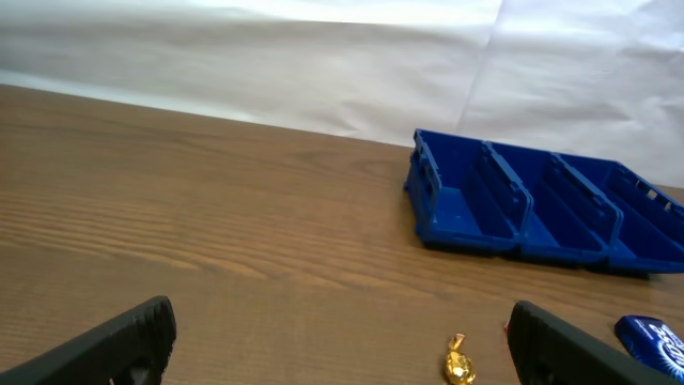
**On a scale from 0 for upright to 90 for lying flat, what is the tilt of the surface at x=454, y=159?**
approximately 2°

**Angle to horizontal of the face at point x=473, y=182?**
approximately 88°

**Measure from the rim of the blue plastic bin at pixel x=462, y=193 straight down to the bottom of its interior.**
approximately 3 inches

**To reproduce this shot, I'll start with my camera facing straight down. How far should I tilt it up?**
approximately 58°

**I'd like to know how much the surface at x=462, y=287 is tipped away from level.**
approximately 0°

